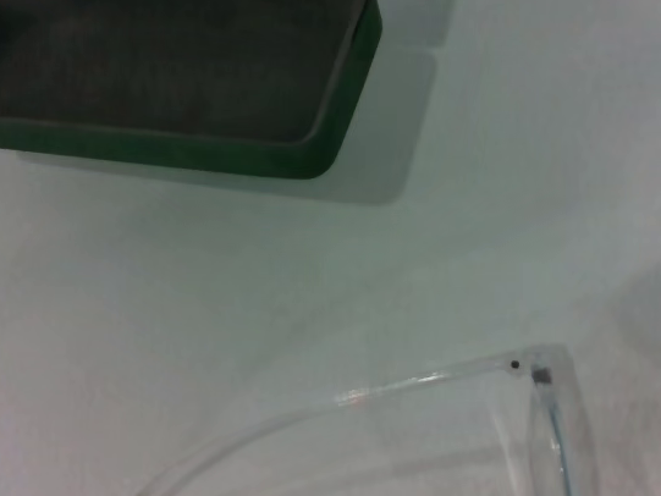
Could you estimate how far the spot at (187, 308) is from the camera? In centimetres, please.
Maybe 26.3 centimetres.
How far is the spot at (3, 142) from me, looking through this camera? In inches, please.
About 11.5 inches.
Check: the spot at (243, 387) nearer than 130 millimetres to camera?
Nope
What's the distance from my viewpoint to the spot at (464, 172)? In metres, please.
0.268 metres, roughly.
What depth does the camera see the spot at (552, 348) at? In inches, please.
9.3 inches or so.
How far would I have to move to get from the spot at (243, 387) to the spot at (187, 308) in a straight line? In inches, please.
About 1.4 inches apart.
